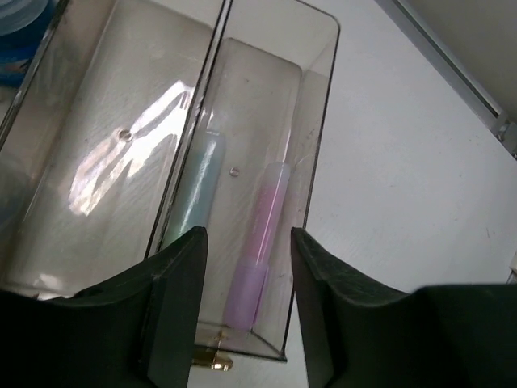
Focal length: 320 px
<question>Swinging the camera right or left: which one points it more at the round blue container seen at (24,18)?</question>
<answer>left</answer>
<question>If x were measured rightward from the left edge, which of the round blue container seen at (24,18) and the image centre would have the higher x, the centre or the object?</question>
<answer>the centre</answer>
